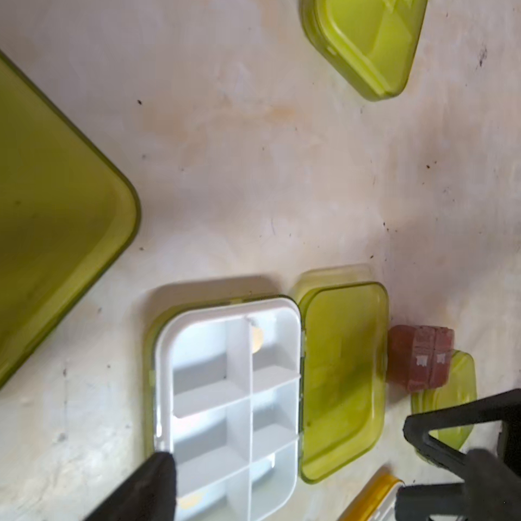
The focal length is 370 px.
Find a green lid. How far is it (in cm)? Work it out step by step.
Pixel: (343, 312)
Opposite edges: (344, 286), (344, 464)
Size in pixels = 464 - 286 = 178 px
True size: about 10.0 cm
Distance from the camera = focal length * true size / size in pixels = 370 * 10.0 / 178 = 20.8 cm
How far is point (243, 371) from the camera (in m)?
0.15
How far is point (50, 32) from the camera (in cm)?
11.1
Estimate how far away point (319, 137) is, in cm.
19.1
